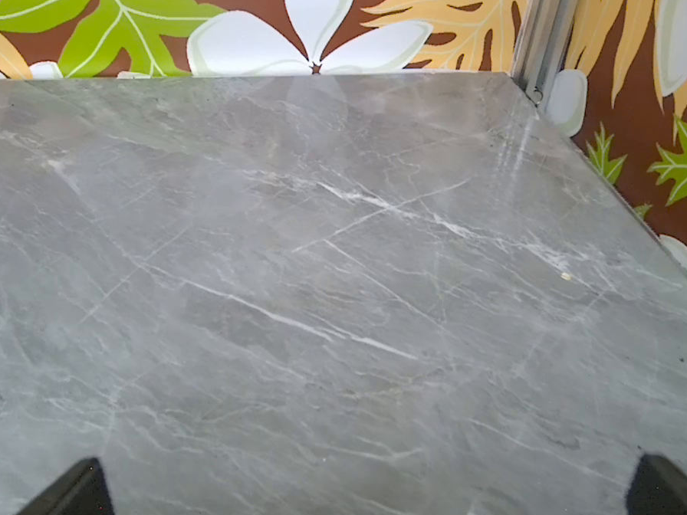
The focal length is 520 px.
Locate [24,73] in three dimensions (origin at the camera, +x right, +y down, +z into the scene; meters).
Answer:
(-0.277, -0.152, 0.445)

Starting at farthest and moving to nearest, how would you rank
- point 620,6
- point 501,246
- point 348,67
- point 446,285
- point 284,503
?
point 348,67 → point 620,6 → point 501,246 → point 446,285 → point 284,503

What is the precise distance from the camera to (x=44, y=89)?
406 millimetres

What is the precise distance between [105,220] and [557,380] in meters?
0.26

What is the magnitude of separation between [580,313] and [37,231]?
30.1cm

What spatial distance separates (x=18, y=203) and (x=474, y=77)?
1.238 ft

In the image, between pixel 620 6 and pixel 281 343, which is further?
pixel 620 6

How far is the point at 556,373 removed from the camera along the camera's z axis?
0.25m

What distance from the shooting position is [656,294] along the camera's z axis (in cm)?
28.7

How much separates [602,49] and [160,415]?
1.427 ft

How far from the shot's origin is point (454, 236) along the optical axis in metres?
0.31

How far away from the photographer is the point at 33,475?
0.21 m

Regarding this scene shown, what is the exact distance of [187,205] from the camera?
12.53 inches

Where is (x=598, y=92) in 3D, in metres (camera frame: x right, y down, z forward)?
(0.229, -0.139, 0.442)

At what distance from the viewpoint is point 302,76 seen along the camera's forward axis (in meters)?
0.45

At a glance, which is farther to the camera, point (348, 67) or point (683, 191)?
point (348, 67)

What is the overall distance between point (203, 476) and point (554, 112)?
18.03 inches

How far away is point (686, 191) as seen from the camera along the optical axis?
361 millimetres

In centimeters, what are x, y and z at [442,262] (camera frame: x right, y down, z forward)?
(5.7, 0.1, 29.5)

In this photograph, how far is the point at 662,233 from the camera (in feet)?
1.28

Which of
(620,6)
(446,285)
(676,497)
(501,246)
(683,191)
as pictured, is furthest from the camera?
(620,6)

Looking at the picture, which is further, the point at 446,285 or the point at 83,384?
the point at 446,285

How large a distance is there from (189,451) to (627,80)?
1.335ft
